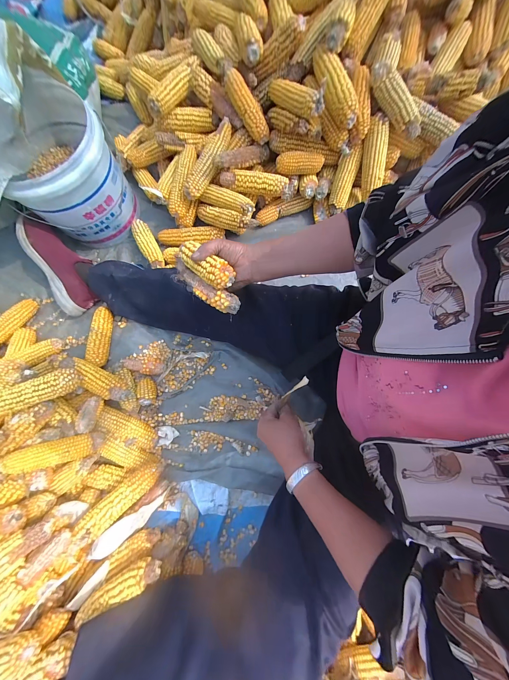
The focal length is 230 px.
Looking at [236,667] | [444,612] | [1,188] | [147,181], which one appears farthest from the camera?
[147,181]

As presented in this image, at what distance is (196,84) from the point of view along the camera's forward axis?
0.517m

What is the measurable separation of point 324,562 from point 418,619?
182 millimetres

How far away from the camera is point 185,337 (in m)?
0.637

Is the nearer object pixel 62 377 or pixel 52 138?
pixel 62 377

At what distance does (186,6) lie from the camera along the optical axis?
516 millimetres

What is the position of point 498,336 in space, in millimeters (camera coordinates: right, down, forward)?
(188, -3, 180)

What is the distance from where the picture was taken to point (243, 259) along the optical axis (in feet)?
1.311

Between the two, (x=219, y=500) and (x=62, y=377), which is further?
(x=219, y=500)

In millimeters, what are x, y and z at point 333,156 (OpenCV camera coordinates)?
(204, -474, 605)

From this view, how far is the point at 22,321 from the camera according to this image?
0.603 meters

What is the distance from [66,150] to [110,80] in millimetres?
334

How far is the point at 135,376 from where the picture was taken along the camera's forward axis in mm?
605

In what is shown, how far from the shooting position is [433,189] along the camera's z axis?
22.6 cm

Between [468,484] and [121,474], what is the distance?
0.603 m

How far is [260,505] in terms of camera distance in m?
0.540

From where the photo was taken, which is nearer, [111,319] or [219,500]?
[219,500]

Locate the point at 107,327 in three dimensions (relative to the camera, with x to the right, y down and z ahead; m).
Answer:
(-0.379, -0.031, 0.603)

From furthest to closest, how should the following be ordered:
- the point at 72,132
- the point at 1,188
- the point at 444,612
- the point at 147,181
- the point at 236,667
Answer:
the point at 147,181
the point at 72,132
the point at 1,188
the point at 236,667
the point at 444,612

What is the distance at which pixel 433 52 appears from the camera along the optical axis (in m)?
0.570

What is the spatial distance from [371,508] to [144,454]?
1.565 ft

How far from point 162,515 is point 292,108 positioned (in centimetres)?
93.9

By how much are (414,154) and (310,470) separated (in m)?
0.785
